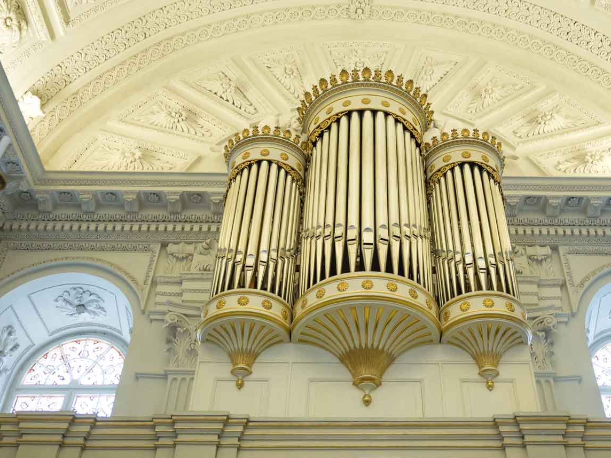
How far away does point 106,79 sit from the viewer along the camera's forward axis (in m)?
9.97

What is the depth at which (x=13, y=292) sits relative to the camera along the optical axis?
8603 millimetres

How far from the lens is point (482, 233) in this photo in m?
6.58

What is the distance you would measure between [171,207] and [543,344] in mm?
4520

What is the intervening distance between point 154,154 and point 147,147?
16 centimetres

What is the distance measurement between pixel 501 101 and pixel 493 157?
2.77 m

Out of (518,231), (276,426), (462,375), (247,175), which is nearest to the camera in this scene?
(276,426)

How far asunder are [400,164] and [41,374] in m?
5.06

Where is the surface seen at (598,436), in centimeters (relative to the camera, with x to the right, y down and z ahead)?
(201, 143, 501)

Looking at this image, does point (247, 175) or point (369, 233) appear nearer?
point (369, 233)

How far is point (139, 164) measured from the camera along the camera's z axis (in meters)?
9.61

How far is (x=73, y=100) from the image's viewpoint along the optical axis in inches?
384

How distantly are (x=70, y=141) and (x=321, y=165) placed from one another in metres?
4.14

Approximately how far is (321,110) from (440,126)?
2585 mm

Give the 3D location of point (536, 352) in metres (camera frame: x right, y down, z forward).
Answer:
(2.40, 1.28, 7.60)

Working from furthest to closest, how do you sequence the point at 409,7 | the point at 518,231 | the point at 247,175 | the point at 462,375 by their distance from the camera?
the point at 409,7 → the point at 518,231 → the point at 247,175 → the point at 462,375

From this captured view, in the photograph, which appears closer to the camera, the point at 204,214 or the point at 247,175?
the point at 247,175

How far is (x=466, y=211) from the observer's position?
6.78 meters

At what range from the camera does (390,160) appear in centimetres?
687

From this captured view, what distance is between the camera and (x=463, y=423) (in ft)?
16.6

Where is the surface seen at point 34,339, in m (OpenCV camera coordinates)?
(-3.19, 1.30, 9.20)

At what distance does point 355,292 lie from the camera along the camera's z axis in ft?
18.5

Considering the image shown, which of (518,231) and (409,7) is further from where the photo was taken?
(409,7)
